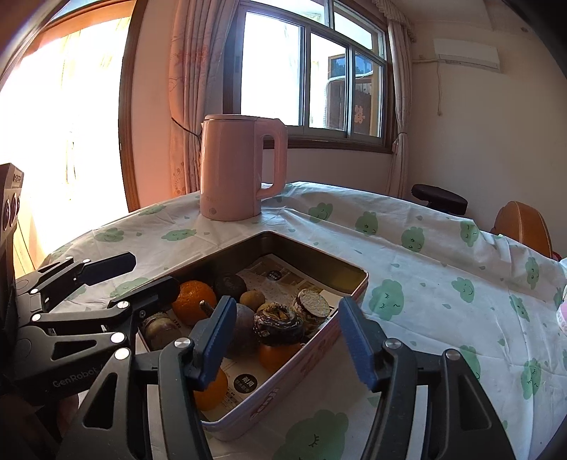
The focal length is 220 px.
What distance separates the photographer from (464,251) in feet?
0.937

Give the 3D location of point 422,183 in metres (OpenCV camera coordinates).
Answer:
(1.521, -0.675, 2.006)

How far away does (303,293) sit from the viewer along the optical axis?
0.185 m

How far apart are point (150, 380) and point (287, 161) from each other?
137.7 centimetres

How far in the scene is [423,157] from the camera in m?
1.910

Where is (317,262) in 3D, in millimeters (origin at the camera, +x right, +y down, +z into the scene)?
(36, 21, 248)

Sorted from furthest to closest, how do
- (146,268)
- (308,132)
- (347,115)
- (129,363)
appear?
1. (347,115)
2. (308,132)
3. (146,268)
4. (129,363)

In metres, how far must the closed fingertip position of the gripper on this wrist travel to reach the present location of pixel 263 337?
0.036

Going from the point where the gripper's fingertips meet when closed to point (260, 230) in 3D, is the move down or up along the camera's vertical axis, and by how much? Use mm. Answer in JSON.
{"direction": "up", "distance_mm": 60}

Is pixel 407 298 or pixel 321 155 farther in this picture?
pixel 321 155

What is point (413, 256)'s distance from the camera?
0.315 metres

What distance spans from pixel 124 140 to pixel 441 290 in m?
1.201

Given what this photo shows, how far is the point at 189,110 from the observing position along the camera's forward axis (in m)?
0.760

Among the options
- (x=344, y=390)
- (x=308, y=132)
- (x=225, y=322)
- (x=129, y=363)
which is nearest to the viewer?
(x=129, y=363)

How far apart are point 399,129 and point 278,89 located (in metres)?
1.379

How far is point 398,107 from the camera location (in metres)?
1.646

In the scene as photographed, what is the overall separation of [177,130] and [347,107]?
4.581ft

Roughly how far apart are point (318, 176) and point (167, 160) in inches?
40.56

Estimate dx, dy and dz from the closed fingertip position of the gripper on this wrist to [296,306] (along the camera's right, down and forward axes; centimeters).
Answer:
(0.8, 1.6, 4.8)

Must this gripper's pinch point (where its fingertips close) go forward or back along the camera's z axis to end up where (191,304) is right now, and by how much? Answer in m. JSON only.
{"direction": "forward", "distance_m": 0.048}

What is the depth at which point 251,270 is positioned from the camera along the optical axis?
0.278m

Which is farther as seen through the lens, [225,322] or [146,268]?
[146,268]

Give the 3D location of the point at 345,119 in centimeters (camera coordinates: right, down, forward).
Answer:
(50.4, -105.5, 158.5)

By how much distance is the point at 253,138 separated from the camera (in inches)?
14.65

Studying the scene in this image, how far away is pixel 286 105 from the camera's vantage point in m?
1.239

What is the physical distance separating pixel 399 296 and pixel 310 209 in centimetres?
25.6

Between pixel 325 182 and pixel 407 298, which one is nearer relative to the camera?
pixel 407 298
